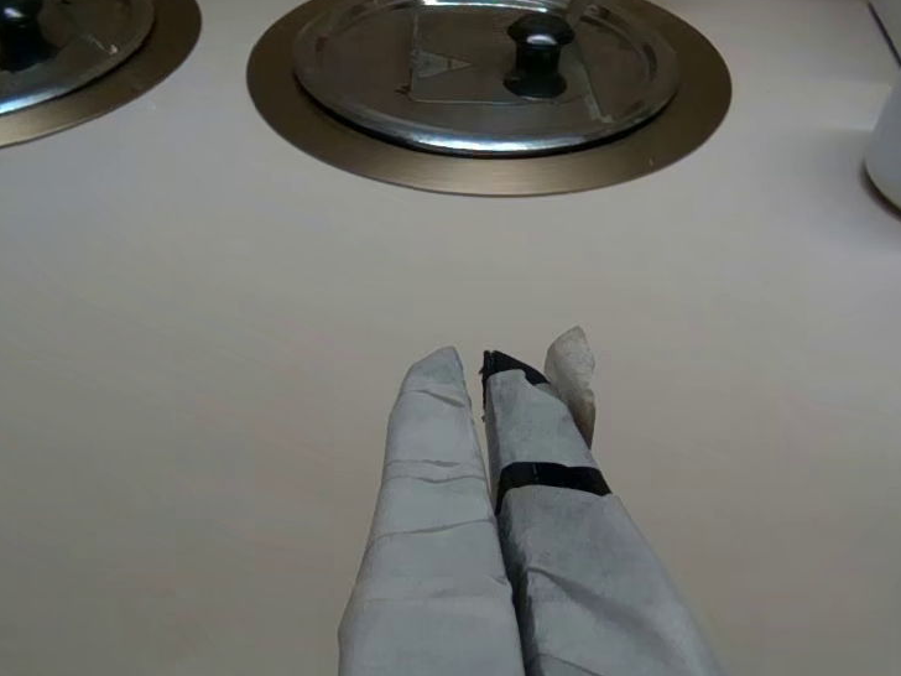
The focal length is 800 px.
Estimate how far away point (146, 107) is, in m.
0.469
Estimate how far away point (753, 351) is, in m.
0.343
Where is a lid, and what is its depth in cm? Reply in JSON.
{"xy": [448, 61], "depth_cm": 50.3}
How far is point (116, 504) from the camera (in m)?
0.283
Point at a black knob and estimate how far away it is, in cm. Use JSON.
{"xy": [542, 34], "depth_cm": 48.8}
